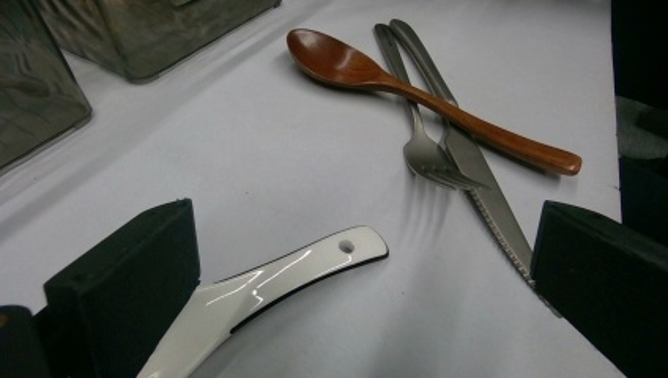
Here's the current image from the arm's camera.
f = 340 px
Can you measure the spot at (578, 344) to the spot at (459, 307)?
A: 4.6 cm B: 8.7 cm
Answer: A
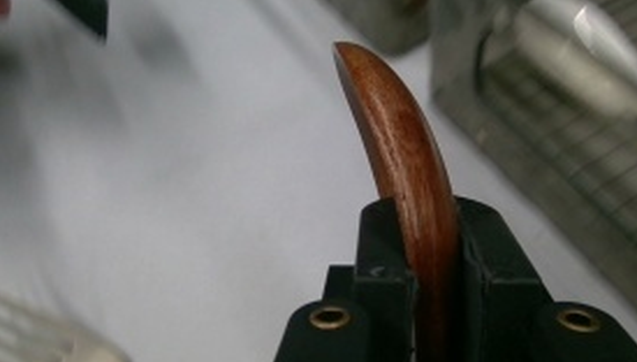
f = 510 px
Can you measure the spot at (79, 254) to the spot at (459, 59)?
A: 11.5 cm B: 16.2 cm
Answer: B
